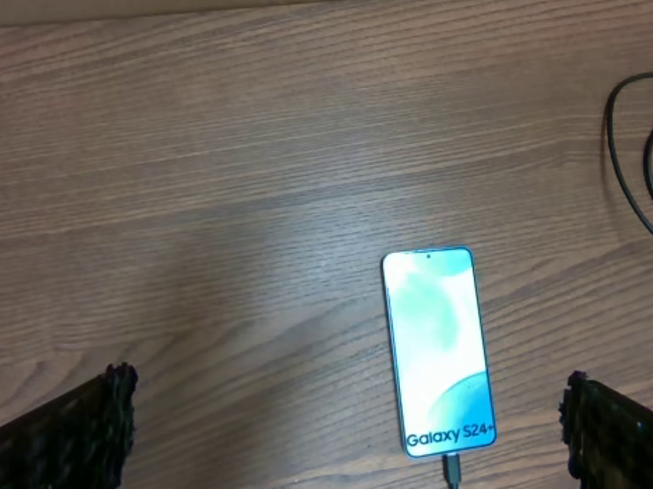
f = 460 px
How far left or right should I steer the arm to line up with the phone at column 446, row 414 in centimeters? 7.3 cm to the right
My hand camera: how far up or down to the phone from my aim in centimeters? 20.5 cm down
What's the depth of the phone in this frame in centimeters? 35.1 cm
